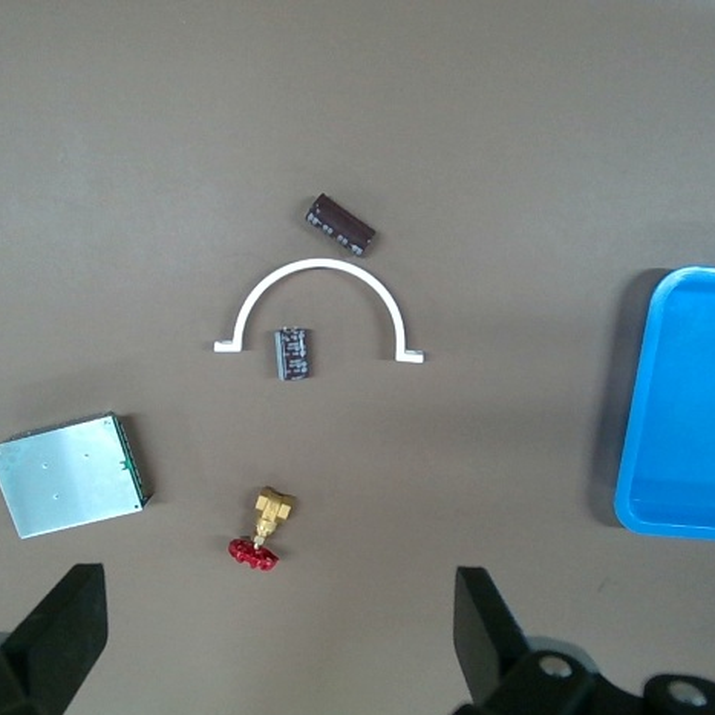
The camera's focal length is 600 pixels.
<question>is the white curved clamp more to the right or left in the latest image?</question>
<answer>left</answer>
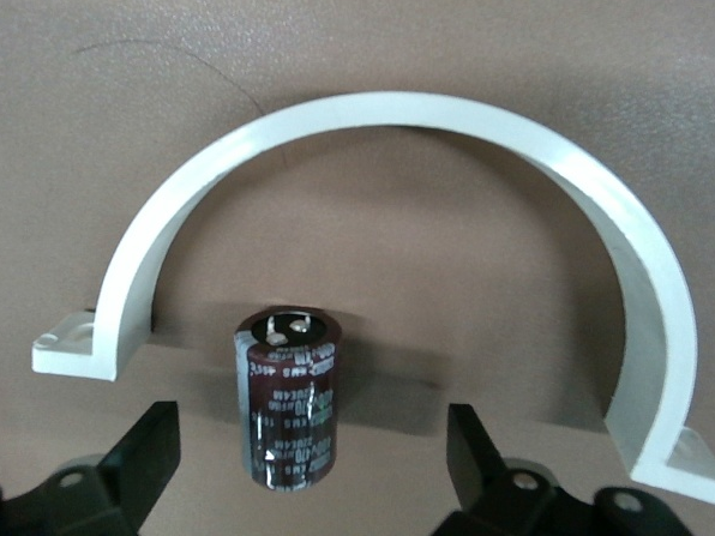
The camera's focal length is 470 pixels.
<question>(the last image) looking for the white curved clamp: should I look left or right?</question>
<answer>right</answer>
